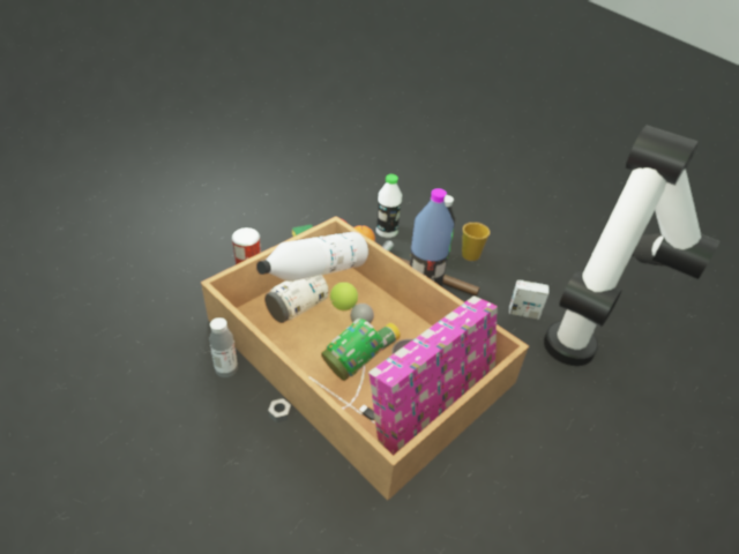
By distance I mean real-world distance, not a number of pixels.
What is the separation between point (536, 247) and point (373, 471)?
2.897ft

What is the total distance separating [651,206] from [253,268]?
867mm

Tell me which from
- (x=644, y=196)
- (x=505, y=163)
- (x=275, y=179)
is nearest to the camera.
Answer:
(x=644, y=196)

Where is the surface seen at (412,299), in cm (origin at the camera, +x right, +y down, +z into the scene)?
(10.5, 5.5, 133.8)

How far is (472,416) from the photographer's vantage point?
3.634 ft

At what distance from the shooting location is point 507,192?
1813 mm

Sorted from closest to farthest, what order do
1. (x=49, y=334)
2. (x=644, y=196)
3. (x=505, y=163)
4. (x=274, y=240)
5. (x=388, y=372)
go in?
(x=388, y=372), (x=644, y=196), (x=49, y=334), (x=274, y=240), (x=505, y=163)

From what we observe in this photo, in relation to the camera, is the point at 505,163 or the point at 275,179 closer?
the point at 275,179

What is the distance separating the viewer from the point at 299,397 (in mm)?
1094

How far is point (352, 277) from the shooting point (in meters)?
1.45

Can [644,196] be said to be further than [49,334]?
No

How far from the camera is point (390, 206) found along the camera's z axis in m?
1.52

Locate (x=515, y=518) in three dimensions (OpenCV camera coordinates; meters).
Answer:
(0.260, 0.431, 0.982)

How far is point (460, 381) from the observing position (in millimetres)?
1088

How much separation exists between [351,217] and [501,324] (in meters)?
0.57

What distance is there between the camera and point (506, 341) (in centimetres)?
116.0

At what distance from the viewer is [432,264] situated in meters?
1.28

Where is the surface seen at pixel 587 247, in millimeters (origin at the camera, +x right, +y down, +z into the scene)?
(634, -86, 1606)

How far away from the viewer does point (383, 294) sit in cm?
140.2

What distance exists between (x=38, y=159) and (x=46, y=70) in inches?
31.13

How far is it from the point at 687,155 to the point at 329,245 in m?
0.74

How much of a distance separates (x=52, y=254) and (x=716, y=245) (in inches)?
62.11
